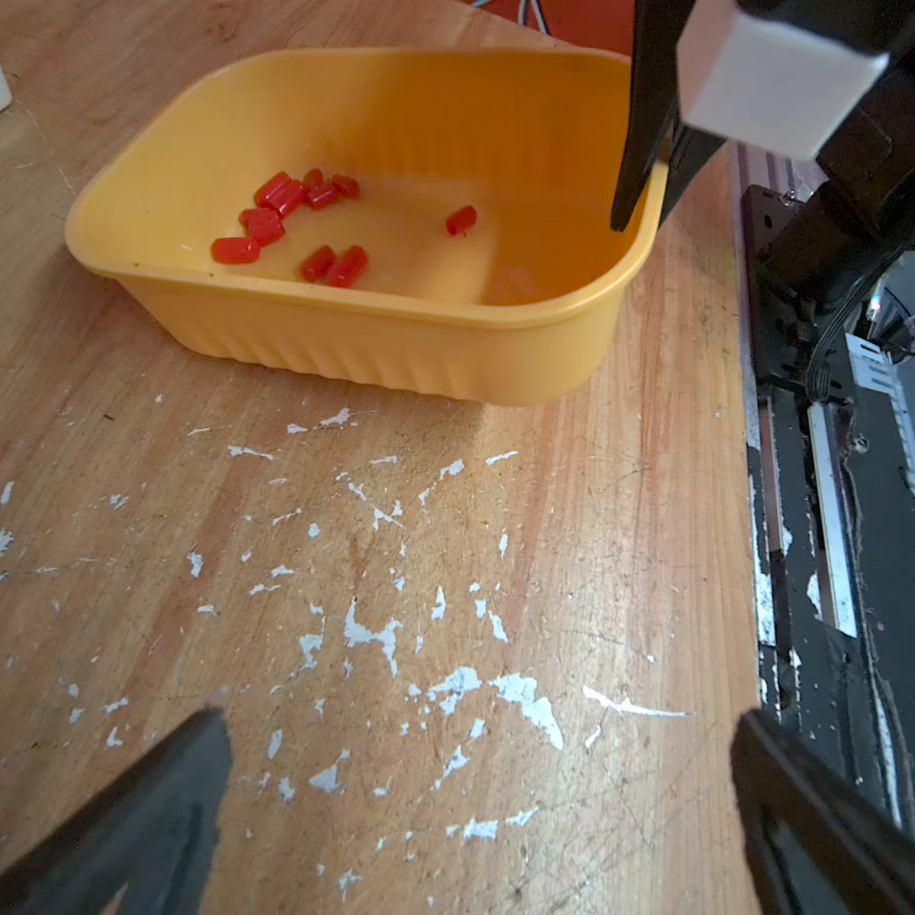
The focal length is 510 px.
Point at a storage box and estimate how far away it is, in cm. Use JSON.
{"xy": [483, 316], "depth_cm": 17.8}
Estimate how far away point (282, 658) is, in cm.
21.2
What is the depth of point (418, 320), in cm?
18.6
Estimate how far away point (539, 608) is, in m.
0.244
